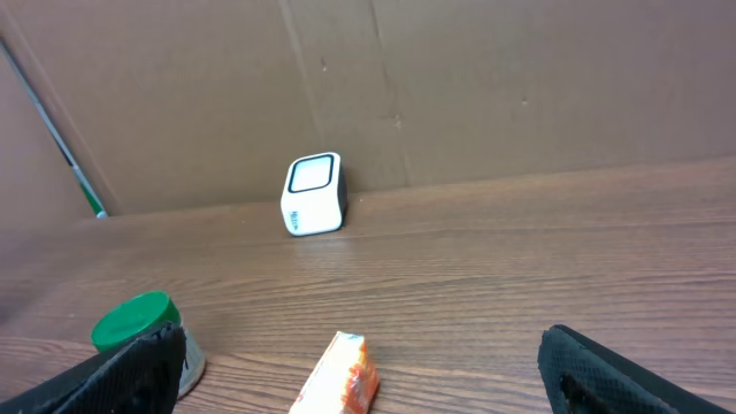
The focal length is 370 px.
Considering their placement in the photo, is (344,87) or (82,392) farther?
(344,87)

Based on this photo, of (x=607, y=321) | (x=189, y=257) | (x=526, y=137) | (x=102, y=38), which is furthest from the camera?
(x=102, y=38)

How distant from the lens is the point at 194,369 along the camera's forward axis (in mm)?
351

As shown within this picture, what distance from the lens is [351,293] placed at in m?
0.424

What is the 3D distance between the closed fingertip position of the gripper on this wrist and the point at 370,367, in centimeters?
21.4

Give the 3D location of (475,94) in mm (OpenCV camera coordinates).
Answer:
(167, -167, 562)

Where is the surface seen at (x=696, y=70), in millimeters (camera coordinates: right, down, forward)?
(422, -171, 470)

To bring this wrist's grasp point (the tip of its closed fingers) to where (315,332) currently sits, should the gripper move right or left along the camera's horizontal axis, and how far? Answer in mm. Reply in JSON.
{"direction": "left", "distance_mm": 50}

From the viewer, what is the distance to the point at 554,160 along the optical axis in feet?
1.883

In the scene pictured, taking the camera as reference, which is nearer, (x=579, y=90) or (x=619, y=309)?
(x=619, y=309)

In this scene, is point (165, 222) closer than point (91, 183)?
Yes

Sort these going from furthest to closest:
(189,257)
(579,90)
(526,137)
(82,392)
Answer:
1. (189,257)
2. (526,137)
3. (579,90)
4. (82,392)

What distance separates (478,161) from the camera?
2.004 feet

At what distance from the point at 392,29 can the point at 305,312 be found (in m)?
0.419

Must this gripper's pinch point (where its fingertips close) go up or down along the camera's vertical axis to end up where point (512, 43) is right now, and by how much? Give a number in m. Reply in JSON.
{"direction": "up", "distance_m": 0.261}

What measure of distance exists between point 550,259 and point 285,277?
0.317 meters

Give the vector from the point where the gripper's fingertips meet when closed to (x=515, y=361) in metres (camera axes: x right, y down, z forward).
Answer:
(0.121, 0.090, 0.202)

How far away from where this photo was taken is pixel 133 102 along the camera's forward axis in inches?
30.49

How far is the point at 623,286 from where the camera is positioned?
0.341 metres

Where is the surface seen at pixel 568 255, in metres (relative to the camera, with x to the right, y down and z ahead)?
(0.219, 0.054, 0.399)

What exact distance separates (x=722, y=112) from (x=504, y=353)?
463mm

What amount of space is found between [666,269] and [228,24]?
2.265 ft

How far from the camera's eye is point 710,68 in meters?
0.465

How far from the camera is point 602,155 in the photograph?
0.550 m

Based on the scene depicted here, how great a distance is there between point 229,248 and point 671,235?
58.7 cm

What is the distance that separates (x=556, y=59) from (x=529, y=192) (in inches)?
7.36

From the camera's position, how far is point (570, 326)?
12.41 inches
